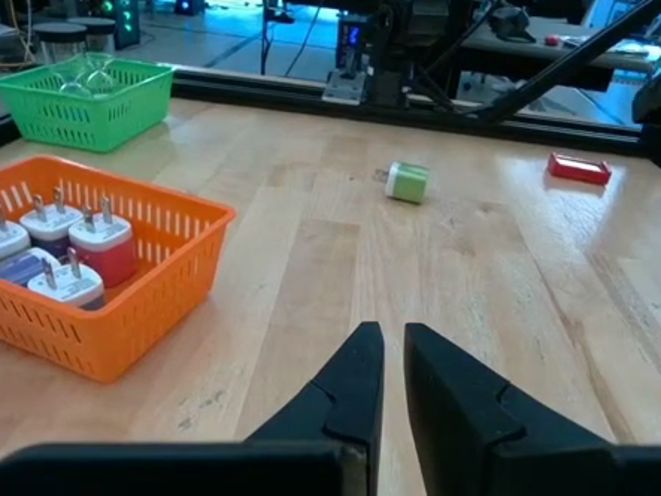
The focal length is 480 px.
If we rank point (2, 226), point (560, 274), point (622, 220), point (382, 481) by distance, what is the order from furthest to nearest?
point (622, 220)
point (560, 274)
point (2, 226)
point (382, 481)

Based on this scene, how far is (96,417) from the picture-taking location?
220 mm

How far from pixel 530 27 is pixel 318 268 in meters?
0.95

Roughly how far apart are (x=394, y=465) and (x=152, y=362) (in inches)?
5.19

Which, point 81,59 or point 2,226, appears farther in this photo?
point 81,59

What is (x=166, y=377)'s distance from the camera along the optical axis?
0.24 m

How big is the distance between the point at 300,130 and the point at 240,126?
0.229ft

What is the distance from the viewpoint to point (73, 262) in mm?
248

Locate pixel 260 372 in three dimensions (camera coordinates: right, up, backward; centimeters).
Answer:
(-3.6, -6.5, -25.1)

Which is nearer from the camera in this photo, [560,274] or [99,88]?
[560,274]

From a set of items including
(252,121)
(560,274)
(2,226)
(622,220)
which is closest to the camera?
(2,226)

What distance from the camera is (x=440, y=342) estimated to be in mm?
93

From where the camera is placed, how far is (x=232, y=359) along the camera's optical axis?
0.846 feet

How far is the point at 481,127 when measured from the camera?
0.62m

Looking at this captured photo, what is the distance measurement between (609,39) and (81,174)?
0.58 metres

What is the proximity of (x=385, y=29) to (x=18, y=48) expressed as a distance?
391.4 cm

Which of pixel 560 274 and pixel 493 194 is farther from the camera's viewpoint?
pixel 493 194

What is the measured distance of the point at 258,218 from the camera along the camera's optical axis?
1.275ft

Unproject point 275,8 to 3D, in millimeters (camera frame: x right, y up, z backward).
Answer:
(-120, 527, -1072)

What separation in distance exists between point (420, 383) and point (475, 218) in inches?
14.01

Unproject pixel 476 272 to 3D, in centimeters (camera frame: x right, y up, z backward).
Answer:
(10.8, -1.8, -35.1)

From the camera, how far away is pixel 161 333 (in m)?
0.26

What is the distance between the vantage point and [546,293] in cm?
33.5
